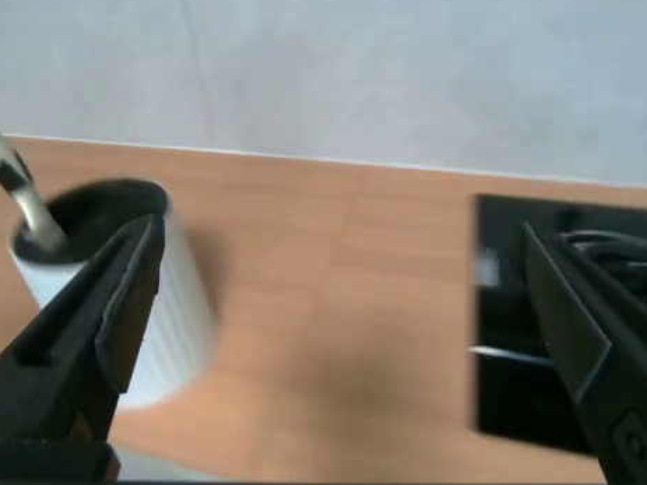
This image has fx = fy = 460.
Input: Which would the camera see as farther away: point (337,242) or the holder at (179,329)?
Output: Point (337,242).
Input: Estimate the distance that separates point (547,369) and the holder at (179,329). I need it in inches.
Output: 15.5 in.
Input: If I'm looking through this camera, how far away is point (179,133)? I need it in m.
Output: 0.958 m.
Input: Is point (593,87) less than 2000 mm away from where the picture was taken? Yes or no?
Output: Yes.
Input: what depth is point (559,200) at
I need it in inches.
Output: 29.6 in.
